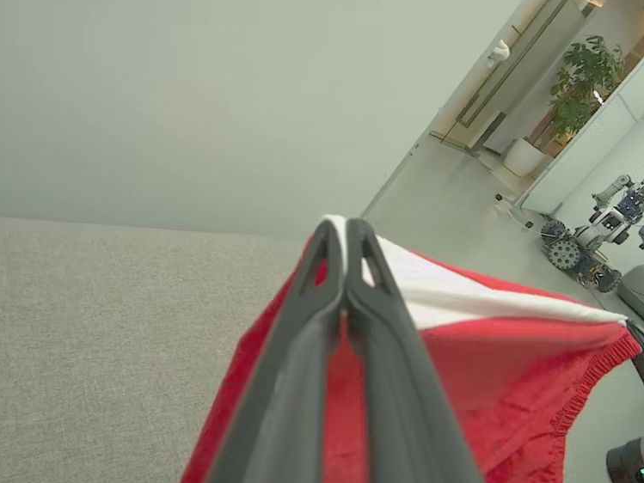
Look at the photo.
Q1. Say the depth of the potted plant at (583,91).
A1. 3.889 meters

Q2. Tell me the distance from the viewpoint to pixel (412,44).
A2. 0.778 meters

Q3. What's the z-distance of pixel (29,61) from the camera?
A3. 0.518 meters

Q4. Tell me the distance from the camera to pixel (50,354).
A4. 0.309 meters

